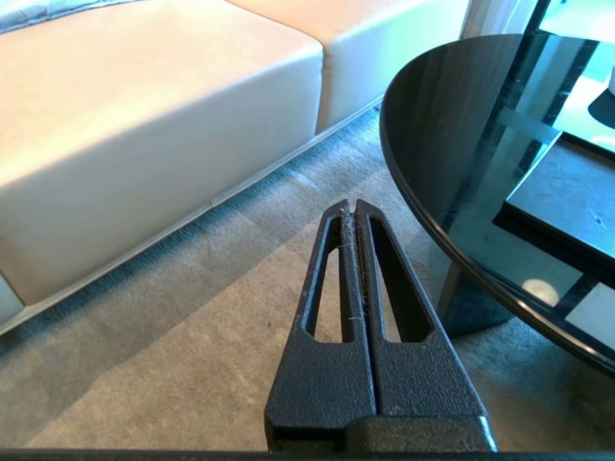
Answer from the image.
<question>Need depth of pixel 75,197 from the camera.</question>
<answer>Around 687 mm.</answer>
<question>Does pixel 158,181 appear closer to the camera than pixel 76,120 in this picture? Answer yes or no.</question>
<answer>no</answer>
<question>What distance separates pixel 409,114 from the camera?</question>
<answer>Close to 719 mm.</answer>
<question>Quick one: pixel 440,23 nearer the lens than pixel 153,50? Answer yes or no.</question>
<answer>no</answer>
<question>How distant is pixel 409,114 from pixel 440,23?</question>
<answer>Roughly 947 mm.</answer>
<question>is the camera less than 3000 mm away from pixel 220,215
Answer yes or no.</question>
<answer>yes</answer>
